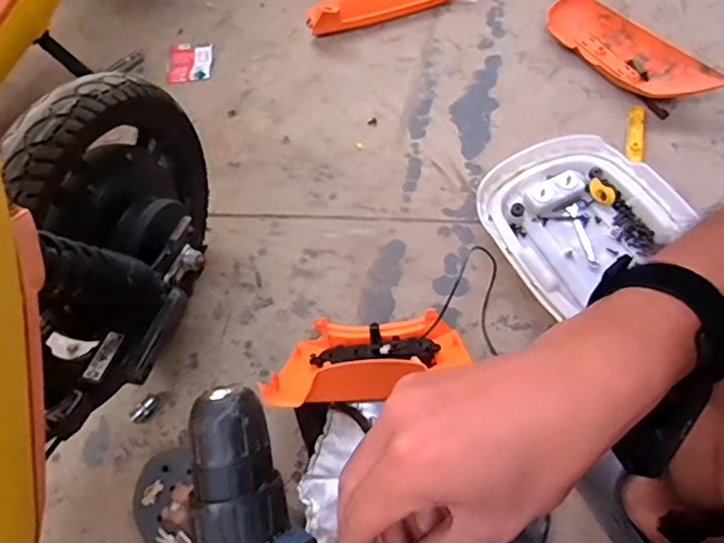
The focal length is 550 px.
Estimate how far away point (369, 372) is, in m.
0.632
